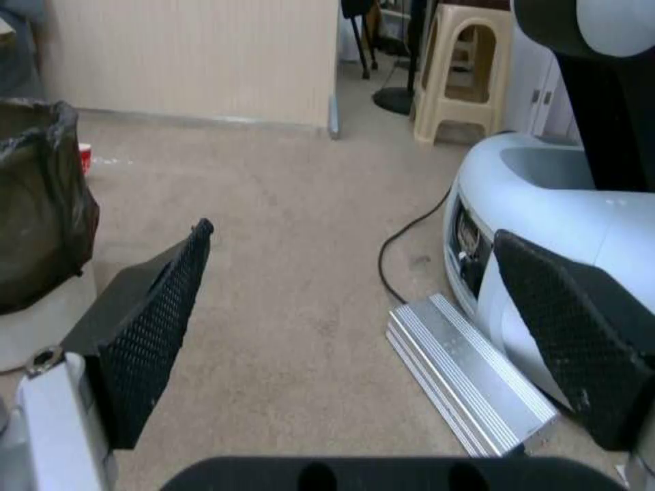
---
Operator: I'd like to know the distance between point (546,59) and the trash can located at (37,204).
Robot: 1.72 meters
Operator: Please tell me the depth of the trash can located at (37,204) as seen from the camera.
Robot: 0.45 meters
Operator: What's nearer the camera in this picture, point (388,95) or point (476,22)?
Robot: Point (476,22)
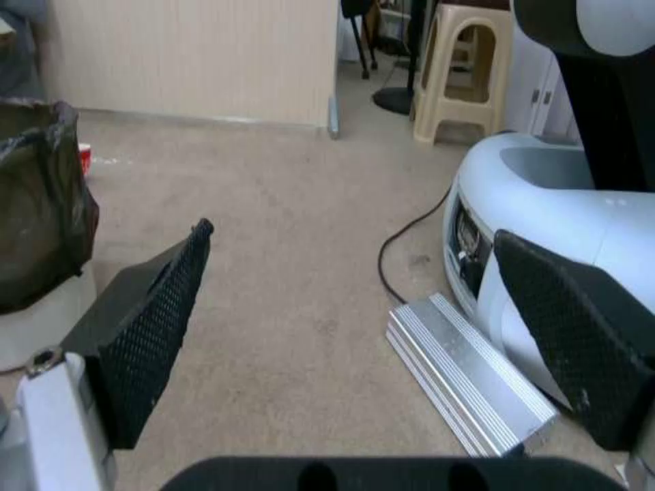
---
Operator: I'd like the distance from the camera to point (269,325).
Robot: 0.61 meters
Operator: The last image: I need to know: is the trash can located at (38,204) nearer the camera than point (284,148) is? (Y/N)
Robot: Y
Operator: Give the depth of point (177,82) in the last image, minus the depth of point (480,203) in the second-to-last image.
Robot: 0.81 meters
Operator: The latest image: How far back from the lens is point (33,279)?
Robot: 0.47 meters
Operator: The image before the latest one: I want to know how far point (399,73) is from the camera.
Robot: 2.63 meters
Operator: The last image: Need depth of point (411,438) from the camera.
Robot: 0.47 meters
